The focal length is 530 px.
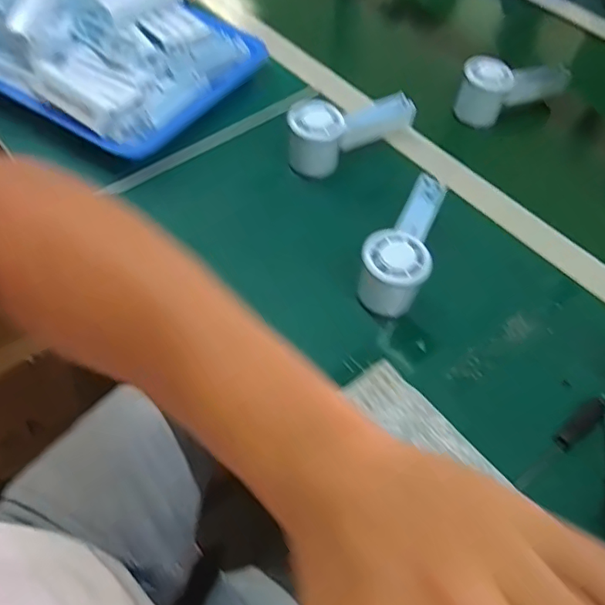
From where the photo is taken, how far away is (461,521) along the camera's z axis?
0.163 metres

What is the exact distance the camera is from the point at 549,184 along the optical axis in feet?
4.266

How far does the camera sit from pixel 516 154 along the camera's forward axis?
131.9 centimetres

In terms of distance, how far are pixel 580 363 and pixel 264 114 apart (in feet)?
1.427

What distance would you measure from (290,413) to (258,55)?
575 mm

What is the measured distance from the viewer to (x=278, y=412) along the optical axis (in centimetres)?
21.4

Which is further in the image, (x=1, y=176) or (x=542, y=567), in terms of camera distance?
(x=1, y=176)

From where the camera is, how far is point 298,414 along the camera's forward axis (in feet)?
0.692

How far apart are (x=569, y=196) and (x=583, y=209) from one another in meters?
0.046

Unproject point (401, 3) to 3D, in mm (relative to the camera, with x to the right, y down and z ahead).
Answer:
(322, -972, 1726)

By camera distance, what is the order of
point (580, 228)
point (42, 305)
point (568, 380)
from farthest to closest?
point (580, 228)
point (568, 380)
point (42, 305)

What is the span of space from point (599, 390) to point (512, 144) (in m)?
1.016

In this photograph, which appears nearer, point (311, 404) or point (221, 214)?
point (311, 404)

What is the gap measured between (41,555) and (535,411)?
41.2 cm

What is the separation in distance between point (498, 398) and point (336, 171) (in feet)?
0.976

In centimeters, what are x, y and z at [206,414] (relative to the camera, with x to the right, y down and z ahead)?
(-4.1, 4.8, 22.8)

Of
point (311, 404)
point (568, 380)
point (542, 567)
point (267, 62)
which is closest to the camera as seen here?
point (542, 567)

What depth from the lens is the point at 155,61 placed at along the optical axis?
61.1 cm

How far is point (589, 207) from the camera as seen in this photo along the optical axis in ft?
4.117

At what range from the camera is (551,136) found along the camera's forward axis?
4.100 feet

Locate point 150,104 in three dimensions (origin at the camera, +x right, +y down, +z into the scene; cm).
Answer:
(-16.6, -21.6, 57.8)

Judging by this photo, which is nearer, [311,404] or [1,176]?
[311,404]

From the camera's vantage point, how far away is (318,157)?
574 millimetres
